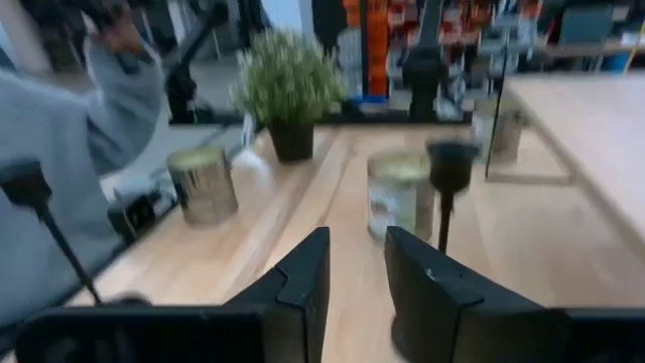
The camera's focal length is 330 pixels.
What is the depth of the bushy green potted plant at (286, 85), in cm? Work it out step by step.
Actual size ≈ 15.3 cm
Edges: (266, 125), (312, 38)
Apparent size = √((312 - 266)² + (125 - 38)²) = 98 px
Distance from the camera = focal length × actual size / apparent size = 330 × 15.3 / 98 = 51.5 cm
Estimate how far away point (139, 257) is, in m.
0.39
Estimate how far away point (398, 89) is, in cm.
224.6
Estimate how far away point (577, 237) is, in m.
0.36
